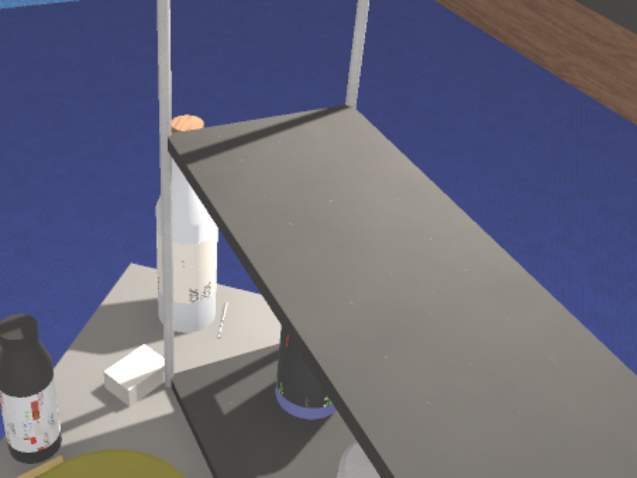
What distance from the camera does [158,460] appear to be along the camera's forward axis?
2.347 feet

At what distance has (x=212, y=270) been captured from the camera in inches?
33.28

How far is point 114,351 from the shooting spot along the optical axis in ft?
2.769

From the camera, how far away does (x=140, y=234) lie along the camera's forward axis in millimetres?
2475

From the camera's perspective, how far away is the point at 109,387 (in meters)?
0.799

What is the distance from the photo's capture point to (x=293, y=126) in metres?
0.678

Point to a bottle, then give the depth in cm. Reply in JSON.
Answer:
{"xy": [27, 391], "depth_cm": 67.9}

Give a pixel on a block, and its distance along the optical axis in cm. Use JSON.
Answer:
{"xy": [135, 375], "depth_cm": 79.2}

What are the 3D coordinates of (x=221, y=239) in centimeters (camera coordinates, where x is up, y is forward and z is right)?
(0.1, 249.4, -28.7)

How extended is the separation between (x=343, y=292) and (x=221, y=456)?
288 millimetres

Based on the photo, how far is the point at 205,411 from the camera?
0.778m

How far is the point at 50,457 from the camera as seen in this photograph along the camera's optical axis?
0.737 metres

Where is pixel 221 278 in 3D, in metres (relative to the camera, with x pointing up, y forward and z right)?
(-0.110, 2.351, -0.270)
